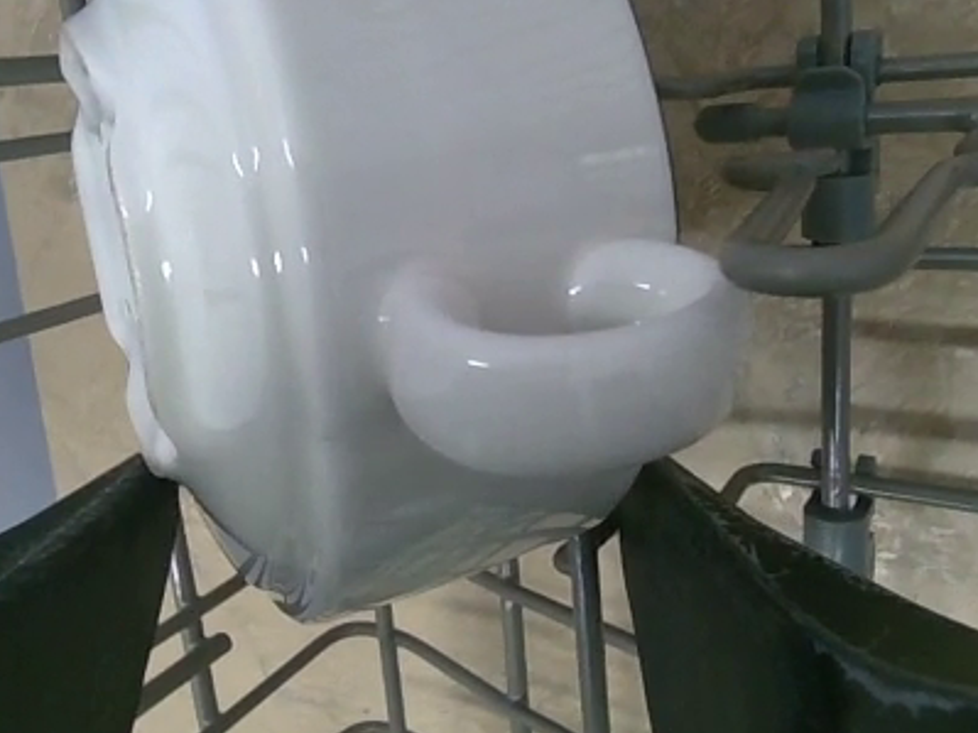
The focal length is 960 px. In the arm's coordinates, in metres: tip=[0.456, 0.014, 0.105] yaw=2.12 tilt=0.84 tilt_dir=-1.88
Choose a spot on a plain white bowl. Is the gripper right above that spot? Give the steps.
Plain white bowl: at (368, 82)
Going straight down, the gripper lands at: (398, 467)
Error right in the picture: about 0.029 m, after correcting for the viewing angle (in raw pixels, the point is left of the landing spot)
Error up in the picture: about 0.059 m
Picture right, in the arm's axes = (cos(yaw), sin(yaw)) = (cos(2.12), sin(2.12)) = (-0.522, 0.853)
Picture up, in the arm's axes = (-sin(yaw), cos(yaw)) = (-0.853, -0.522)
Move = error right * picture right + error up * picture up = 0.029 * (-0.522, 0.853) + 0.059 * (-0.853, -0.522) = (-0.065, -0.006) m
Goal = tip + move = (0.456, 0.014) + (-0.065, -0.006) = (0.391, 0.008) m
Distance to move = sqrt((-0.065)^2 + (-0.006)^2) = 0.065 m
Lined up (within 0.02 m)? 0.065 >= 0.02, so no
